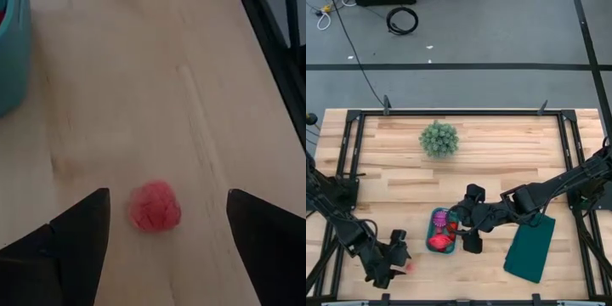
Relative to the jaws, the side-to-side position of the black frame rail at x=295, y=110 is 9.2 centimeters to the right.
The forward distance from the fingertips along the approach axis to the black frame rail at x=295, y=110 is 8.9 centimeters.
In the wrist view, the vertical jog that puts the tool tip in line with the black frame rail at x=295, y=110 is 2.1 centimeters up.
